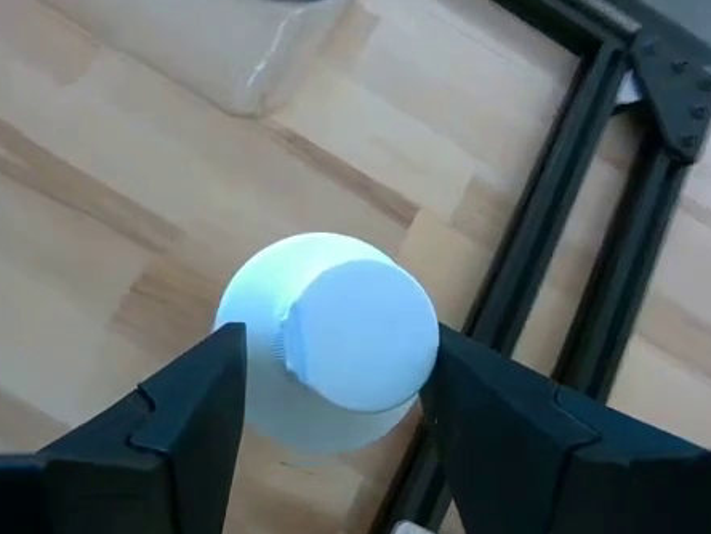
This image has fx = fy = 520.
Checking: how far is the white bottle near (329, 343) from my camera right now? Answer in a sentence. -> The depth of the white bottle near (329, 343) is 9.3cm.
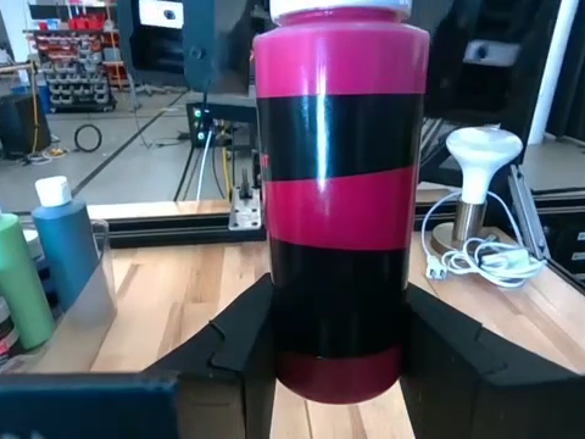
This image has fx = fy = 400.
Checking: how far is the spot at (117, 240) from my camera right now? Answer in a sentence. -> The depth of the spot at (117, 240) is 60.4cm.
